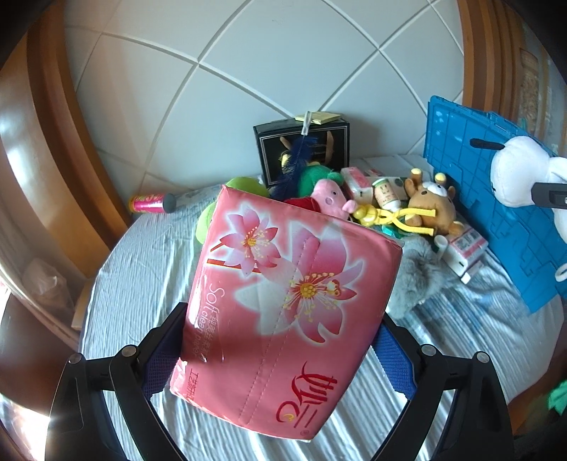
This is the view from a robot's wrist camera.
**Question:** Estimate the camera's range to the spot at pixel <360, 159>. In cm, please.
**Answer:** 75.0 cm

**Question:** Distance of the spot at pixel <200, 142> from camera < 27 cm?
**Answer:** no

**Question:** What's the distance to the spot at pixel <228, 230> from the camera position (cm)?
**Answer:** 8.8 cm

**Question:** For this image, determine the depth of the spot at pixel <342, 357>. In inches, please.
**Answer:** 3.2 in

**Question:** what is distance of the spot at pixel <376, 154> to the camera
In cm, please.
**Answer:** 77.4 cm

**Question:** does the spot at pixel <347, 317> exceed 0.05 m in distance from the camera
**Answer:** yes

